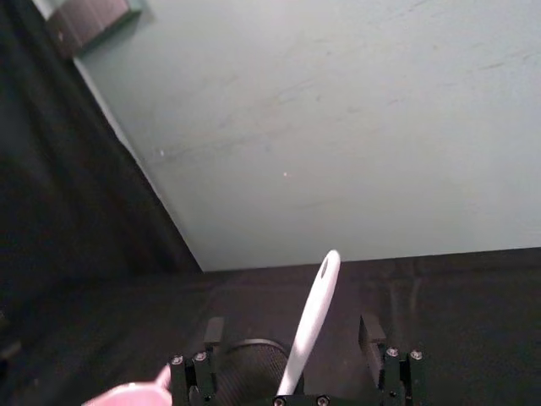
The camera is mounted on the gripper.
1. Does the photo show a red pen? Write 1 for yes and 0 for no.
0
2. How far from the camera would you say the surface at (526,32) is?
50 centimeters.
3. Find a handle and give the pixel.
(311,317)
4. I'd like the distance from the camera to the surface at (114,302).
61 centimeters.
